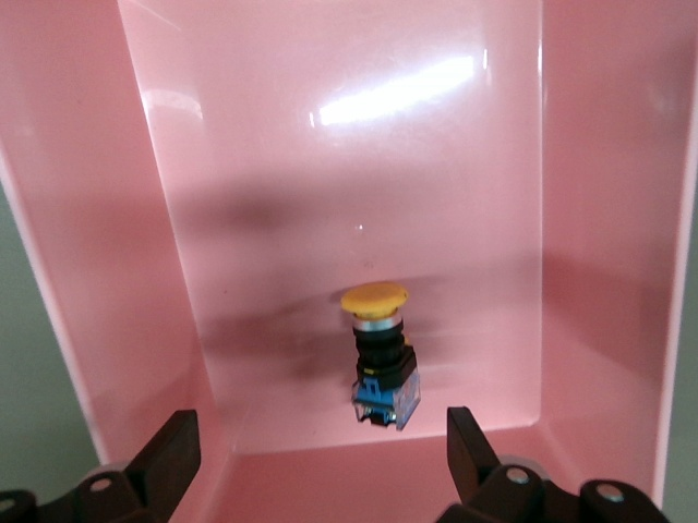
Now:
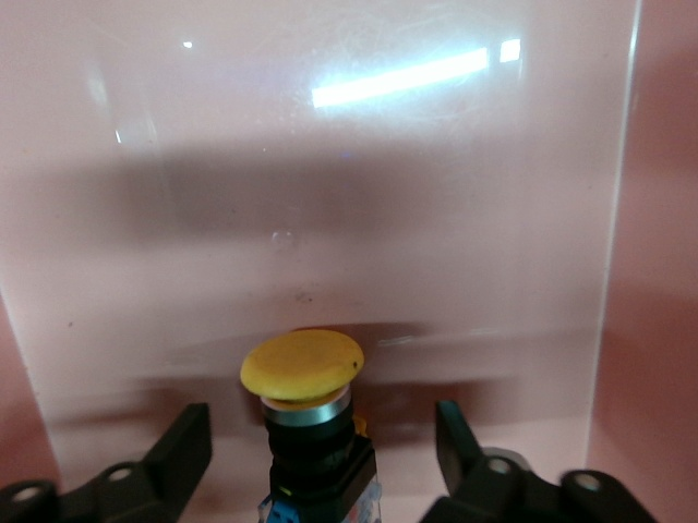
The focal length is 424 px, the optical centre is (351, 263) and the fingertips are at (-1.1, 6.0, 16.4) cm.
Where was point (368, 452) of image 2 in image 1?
[411, 353]
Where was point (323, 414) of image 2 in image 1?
[389, 323]
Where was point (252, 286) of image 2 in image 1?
[339, 259]
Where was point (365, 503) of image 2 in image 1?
[412, 383]
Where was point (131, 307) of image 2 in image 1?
[264, 279]
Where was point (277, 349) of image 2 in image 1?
[359, 291]
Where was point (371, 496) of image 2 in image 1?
[415, 380]
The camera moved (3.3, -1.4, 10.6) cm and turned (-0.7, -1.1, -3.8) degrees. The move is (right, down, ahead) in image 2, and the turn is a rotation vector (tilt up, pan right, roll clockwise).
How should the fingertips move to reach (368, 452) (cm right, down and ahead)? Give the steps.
In image 1: (411, 353)
Lens distortion: small
With the camera's turn undone = (411, 353) rotated by (0.7, 1.1, 3.8) degrees = (413, 352)
Disparity in y = 352 - 452 = -100 px
Pixels from centre = 352 - 263 = 89 px
Depth = (focal length × move down - pixels from centre × move ahead) / disparity = (424 × (-1.4) - 89 × 10.6) / (-100) = (-593.6 - 943.4) / (-100) = -1537 / (-100) = 15.4 cm
Right of the camera = (x - centre x) × depth / focal length = (368 - 351) × 15.4 / 424 = 0.6 cm
Down from the camera = (y - centre y) × depth / focal length = (452 - 263) × 15.4 / 424 = 6.9 cm
Offset = (right, down, depth) - fingertips = (0.6, 6.9, 15.4) - (-1.1, 6.0, 16.4) = (1.7, 0.9, -1.0) cm
Between the fingers? yes
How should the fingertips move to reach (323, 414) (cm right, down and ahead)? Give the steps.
In image 1: (389, 323)
Lens distortion: small
With the camera's turn undone = (389, 323) rotated by (0.7, 1.1, 3.8) degrees = (393, 320)
Disparity in y = 320 - 414 = -94 px
Pixels from centre = 320 - 263 = 57 px
Depth = (focal length × move down - pixels from centre × move ahead) / disparity = (424 × (-1.4) - 57 × 10.6) / (-94) = (-593.6 - 604.2) / (-94) = -1197.8 / (-94) = 12.7 cm
Right of the camera = (x - centre x) × depth / focal length = (323 - 351) × 12.7 / 424 = -0.8 cm
Down from the camera = (y - centre y) × depth / focal length = (414 - 263) × 12.7 / 424 = 4.5 cm
Offset = (right, down, depth) - fingertips = (-0.8, 4.5, 12.7) - (-1.1, 6.0, 16.4) = (0.3, -1.5, -3.7) cm
Between the fingers? maybe
